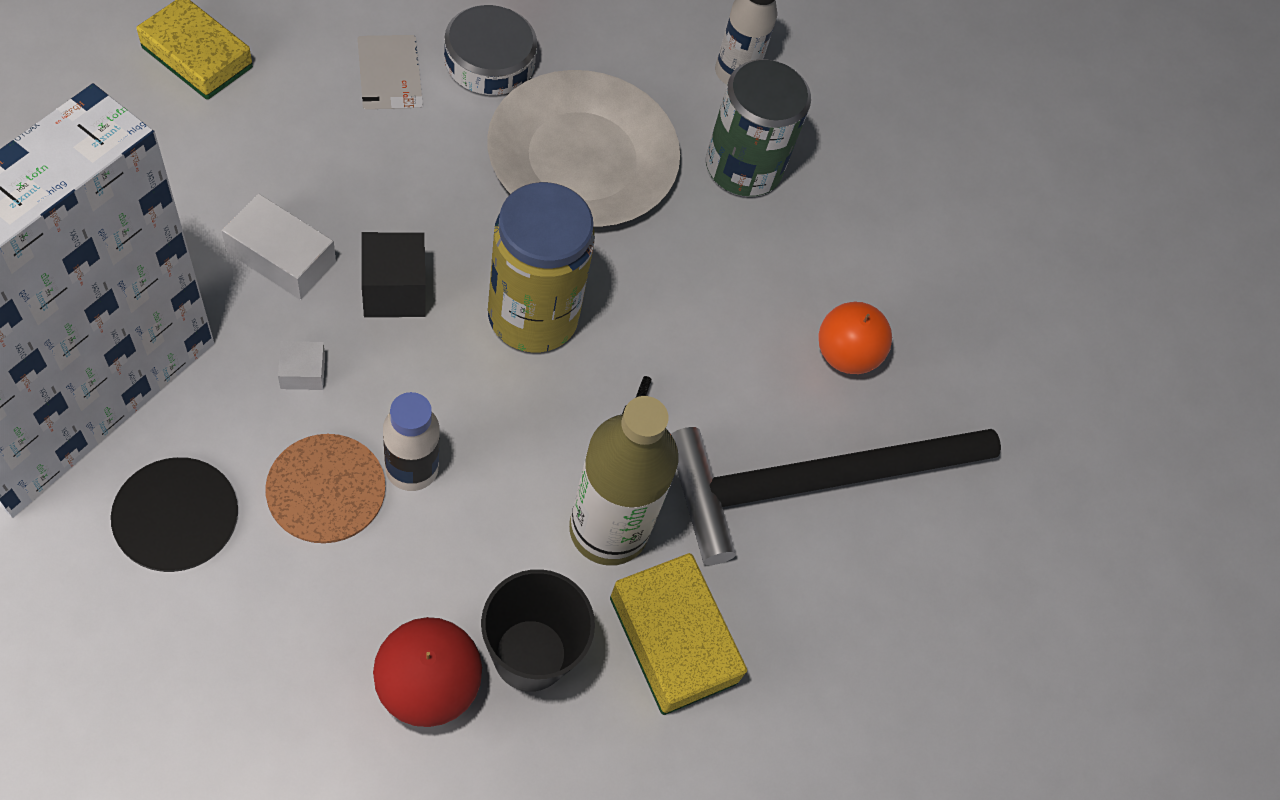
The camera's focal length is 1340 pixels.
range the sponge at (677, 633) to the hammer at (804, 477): 7.0 inches
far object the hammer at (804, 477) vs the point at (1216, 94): the point at (1216, 94)
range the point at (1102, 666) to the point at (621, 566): 15.5 inches
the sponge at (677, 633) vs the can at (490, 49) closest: the sponge
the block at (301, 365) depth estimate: 42.3 inches
